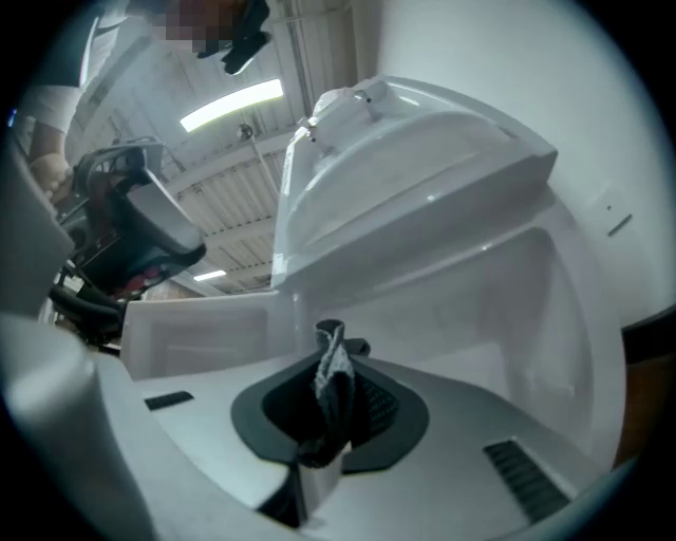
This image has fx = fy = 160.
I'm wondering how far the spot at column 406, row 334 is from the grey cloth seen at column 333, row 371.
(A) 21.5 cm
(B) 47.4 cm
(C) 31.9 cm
A
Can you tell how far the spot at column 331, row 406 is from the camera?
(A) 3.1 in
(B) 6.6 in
A
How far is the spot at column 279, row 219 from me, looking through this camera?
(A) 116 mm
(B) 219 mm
B
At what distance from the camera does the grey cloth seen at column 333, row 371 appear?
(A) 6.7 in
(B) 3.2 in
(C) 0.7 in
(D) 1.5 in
B
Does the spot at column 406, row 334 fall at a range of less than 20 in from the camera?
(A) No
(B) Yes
B
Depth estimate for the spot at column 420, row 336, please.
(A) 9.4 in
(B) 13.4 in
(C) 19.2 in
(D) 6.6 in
A
